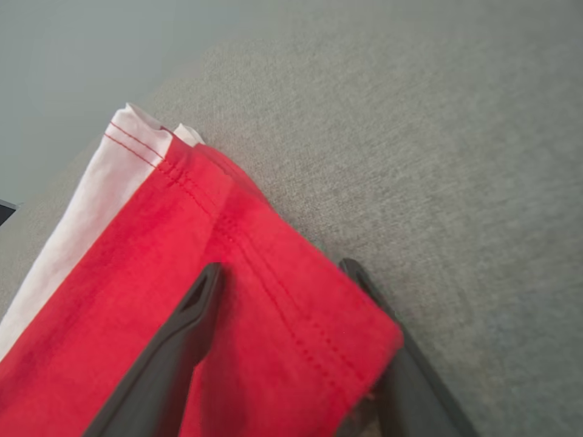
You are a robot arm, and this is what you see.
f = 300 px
Looking at this photo, what's the depth of the spot at [477, 62] in centimeters?

9.0 centimetres

How much distance separates the camera from the spot at [580, 133] in centimeters?

7.1 centimetres

Estimate how far from the lens the spot at [247, 148] is. (in centimeters)

12.6 centimetres

Who's closer to the camera, the spot at [150, 160] or the spot at [457, 109]?

the spot at [457, 109]

Looking at this photo, is the spot at [222, 56] or the spot at [532, 212] farther from where the picture was taken?

the spot at [222, 56]

